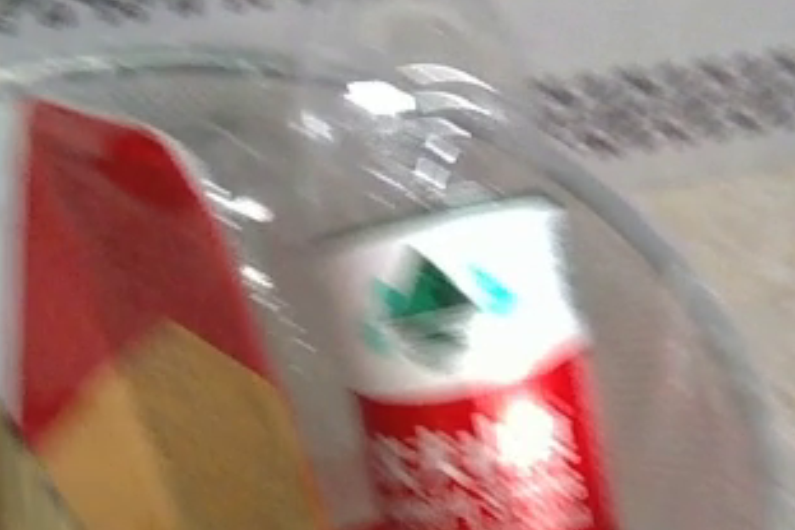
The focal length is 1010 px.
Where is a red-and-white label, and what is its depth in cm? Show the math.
Position in the image: (470, 347)
Edges: (364, 423), (589, 374)
Size in the image = sqrt((589 - 364)^2 + (423 - 374)^2) = 230 px
True size: about 5.5 cm
Depth = focal length * true size / size in the image = 1010 * 5.5 / 230 = 24.2 cm
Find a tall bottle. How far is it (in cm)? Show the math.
Position in the image: (429, 215)
Edges: (307, 230), (534, 171)
Size in the image = sqrt((534 - 307)^2 + (230 - 171)^2) = 235 px
True size: about 5.9 cm
Depth = focal length * true size / size in the image = 1010 * 5.9 / 235 = 25.4 cm
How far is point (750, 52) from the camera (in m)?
0.658
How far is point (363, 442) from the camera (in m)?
0.250
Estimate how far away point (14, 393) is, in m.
0.170
